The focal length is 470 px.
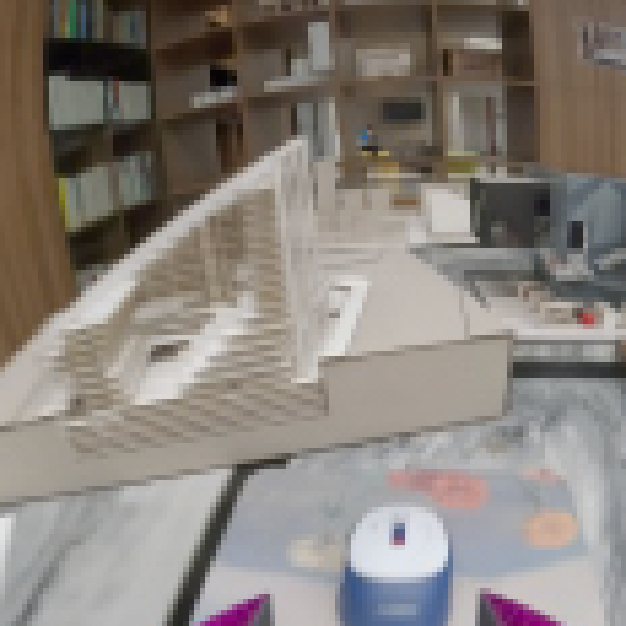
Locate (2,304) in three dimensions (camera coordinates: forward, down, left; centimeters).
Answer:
(143.8, -10.0, 112.4)

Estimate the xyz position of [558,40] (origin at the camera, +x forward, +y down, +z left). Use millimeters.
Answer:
(1993, -1605, -1239)

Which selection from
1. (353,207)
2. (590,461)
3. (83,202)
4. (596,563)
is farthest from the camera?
(83,202)

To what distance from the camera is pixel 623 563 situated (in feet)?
0.757

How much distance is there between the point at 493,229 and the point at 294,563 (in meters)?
0.527

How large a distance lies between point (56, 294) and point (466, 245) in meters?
1.559

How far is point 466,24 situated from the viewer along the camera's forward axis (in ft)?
8.206

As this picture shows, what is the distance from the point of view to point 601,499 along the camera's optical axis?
0.956 ft

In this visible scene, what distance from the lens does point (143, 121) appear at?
95.76 inches

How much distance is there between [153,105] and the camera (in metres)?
2.564

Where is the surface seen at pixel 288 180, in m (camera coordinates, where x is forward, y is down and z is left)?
(0.364, -0.106, 0.020)

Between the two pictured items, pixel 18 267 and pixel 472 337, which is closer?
pixel 472 337

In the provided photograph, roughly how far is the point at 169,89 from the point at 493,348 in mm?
2948

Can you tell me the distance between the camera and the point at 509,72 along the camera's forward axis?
2.569 metres

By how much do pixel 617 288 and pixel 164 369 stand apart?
57.9cm

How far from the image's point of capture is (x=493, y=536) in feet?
0.912

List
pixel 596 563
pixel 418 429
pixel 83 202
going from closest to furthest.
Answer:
pixel 596 563
pixel 418 429
pixel 83 202

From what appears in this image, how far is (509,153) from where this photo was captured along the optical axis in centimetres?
273.3

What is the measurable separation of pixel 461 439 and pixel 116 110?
2.460m

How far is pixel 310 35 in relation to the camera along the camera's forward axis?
2.292m

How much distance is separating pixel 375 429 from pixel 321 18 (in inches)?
107.77

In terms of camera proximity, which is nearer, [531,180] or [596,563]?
[596,563]

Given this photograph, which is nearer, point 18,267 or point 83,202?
point 18,267
